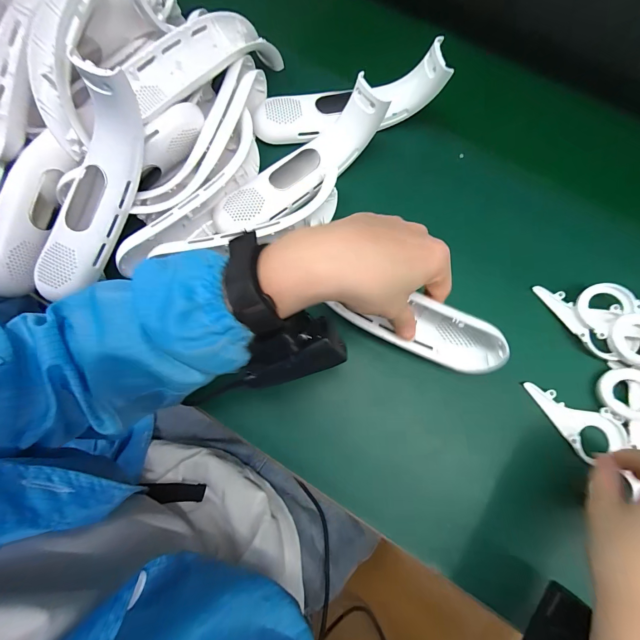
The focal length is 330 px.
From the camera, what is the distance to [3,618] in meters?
0.161

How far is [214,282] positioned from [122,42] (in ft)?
1.048

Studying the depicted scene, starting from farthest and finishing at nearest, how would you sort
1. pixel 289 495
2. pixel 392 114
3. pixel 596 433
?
pixel 289 495 → pixel 392 114 → pixel 596 433

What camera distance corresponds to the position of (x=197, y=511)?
1.171 ft

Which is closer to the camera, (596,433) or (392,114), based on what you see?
(596,433)

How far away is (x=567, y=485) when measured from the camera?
11.07 inches

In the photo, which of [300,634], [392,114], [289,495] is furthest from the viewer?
[289,495]

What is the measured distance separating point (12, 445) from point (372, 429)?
0.263m

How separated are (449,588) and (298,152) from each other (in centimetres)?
62.0

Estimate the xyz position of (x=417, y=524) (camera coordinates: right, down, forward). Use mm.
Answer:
(84, 176, 279)

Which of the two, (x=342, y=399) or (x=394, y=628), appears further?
(x=394, y=628)

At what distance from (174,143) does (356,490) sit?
1.206 feet

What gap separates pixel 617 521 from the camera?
0.209 m

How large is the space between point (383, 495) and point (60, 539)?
0.242 meters

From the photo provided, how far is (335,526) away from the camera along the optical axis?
1.371 ft

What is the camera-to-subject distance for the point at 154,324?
199 millimetres

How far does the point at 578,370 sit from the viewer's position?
299 millimetres

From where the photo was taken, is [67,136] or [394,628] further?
[394,628]

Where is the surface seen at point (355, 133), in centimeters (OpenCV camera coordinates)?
(3.6, -18.9, 32.8)

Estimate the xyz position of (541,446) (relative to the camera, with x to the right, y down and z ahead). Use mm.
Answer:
(199, 113, 292)

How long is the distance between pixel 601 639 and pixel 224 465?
1.117ft

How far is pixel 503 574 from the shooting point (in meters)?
0.270

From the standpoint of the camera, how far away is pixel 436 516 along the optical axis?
283 millimetres
